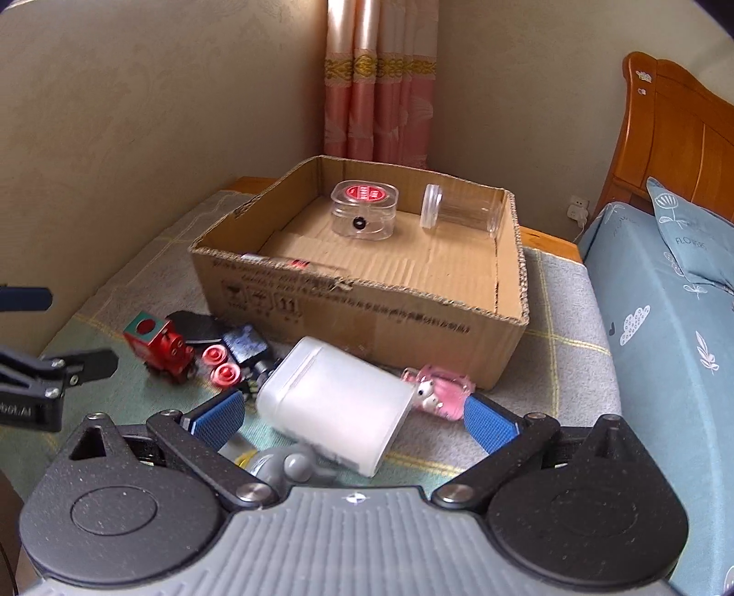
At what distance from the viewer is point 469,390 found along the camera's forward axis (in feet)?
0.712

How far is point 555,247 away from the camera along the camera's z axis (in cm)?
41.5

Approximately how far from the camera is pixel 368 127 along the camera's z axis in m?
0.675

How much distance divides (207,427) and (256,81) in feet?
1.983

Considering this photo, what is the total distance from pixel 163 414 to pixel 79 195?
13.76 inches

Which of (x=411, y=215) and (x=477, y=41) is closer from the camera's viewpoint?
(x=411, y=215)

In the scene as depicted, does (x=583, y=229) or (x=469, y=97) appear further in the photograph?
(x=583, y=229)

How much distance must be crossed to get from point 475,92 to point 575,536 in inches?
54.75

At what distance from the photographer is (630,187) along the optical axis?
2.804ft

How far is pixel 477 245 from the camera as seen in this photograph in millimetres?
375

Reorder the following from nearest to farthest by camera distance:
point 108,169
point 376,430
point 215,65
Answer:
point 376,430 → point 108,169 → point 215,65

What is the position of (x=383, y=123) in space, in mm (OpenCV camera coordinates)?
(68, -453, 720)

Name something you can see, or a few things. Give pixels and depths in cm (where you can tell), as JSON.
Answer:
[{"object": "pink toy", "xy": [441, 390], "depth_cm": 22.3}, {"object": "red label", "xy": [365, 193], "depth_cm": 36.6}, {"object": "open cardboard box", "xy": [367, 303], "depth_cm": 22.2}, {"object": "clear jar", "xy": [464, 213]}, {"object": "grey elephant", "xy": [289, 466], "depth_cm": 16.9}, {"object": "white plastic container", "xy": [335, 404], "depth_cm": 19.6}]

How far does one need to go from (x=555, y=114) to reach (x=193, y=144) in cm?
124.2

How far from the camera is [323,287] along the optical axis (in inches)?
8.86

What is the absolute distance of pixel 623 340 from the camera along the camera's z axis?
673 mm

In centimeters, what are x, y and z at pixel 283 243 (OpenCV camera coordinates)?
(-7.5, -7.5, 35.0)

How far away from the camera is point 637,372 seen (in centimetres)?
57.1
